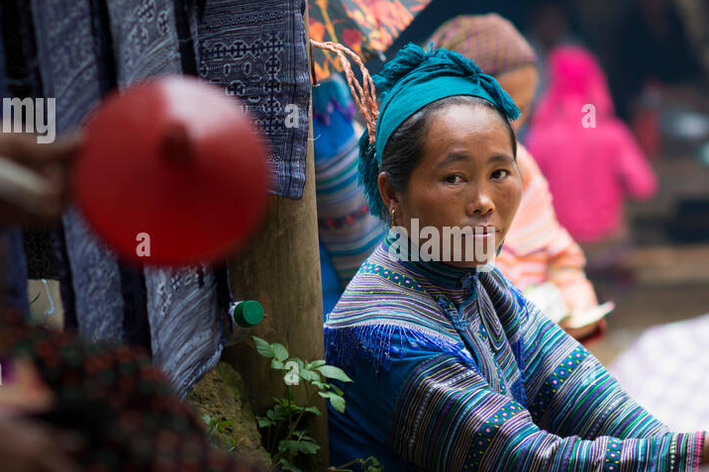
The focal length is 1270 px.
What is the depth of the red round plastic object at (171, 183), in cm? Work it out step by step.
Edge pixels: (73, 172), (271, 172)
Actual size ≈ 22.6 cm
Size in pixels = 271 − 73 = 198 px
Depth = focal length × actual size / size in pixels = 1270 × 22.6 / 198 = 145.0 cm
